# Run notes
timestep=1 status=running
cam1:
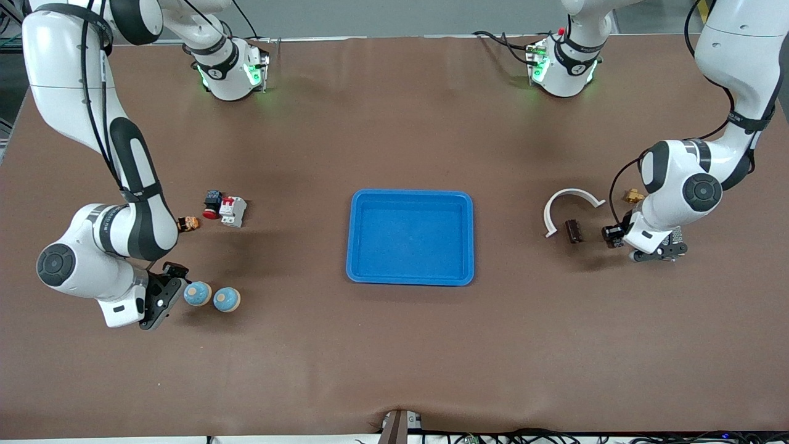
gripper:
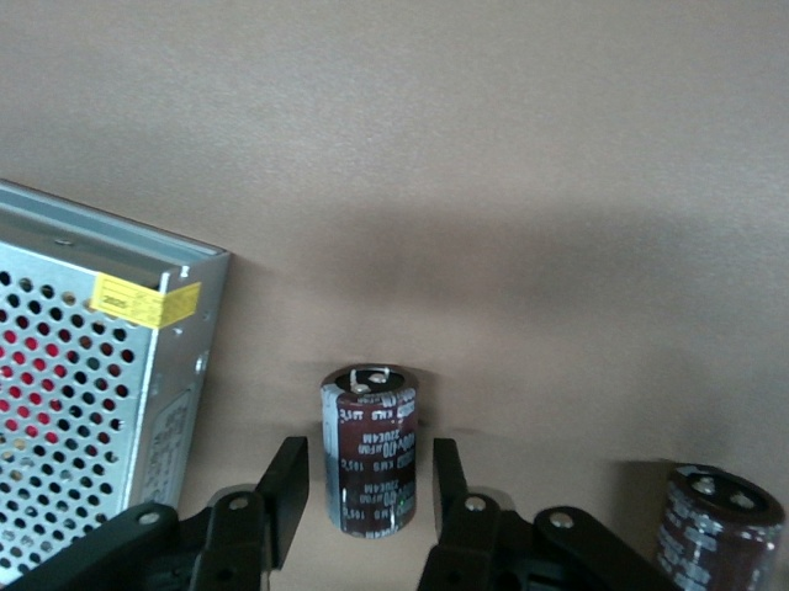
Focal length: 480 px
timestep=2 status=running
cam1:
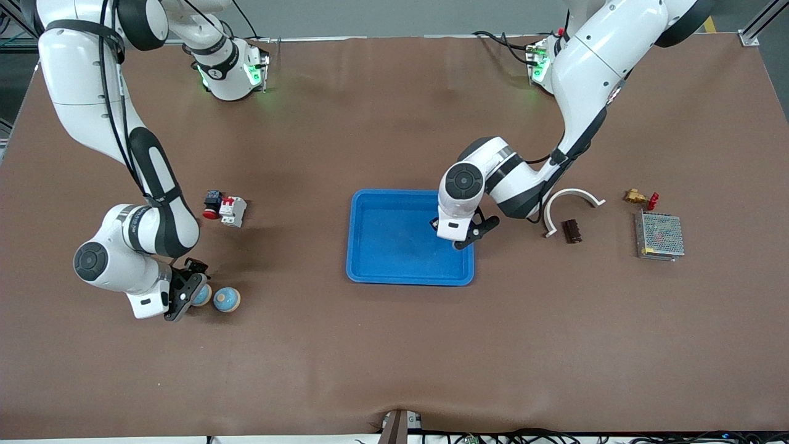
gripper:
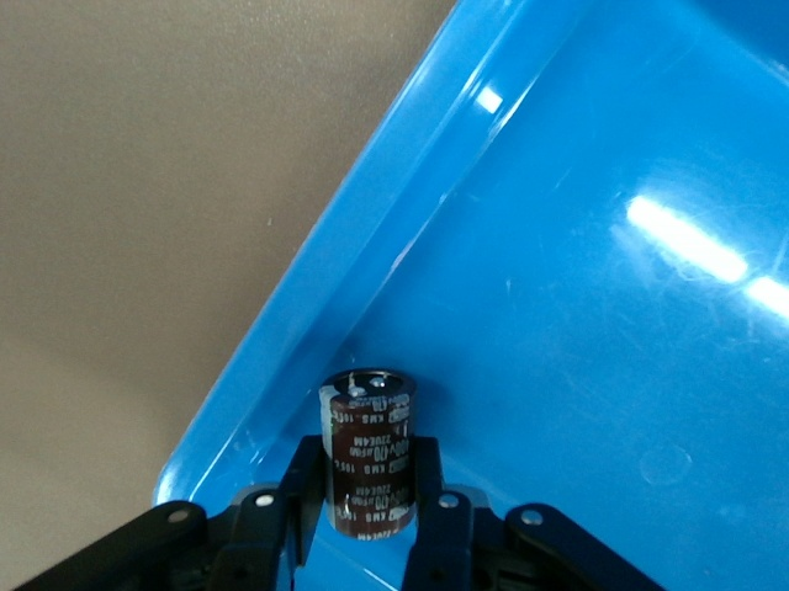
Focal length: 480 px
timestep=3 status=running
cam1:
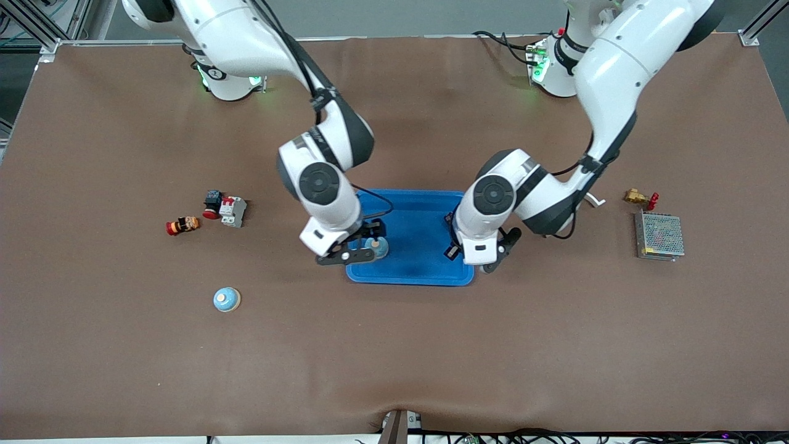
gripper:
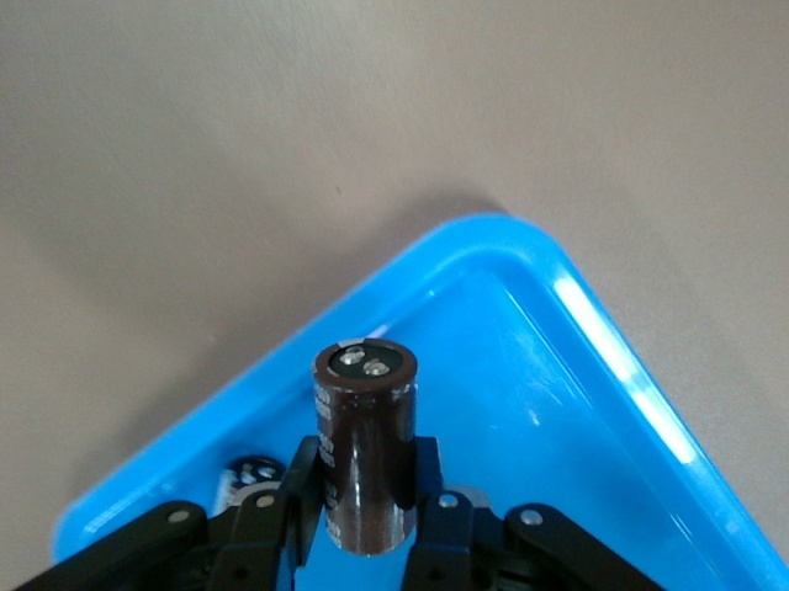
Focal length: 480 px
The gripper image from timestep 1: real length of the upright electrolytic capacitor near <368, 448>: 5.2 cm.
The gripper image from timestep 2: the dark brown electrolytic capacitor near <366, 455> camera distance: 13.7 cm.
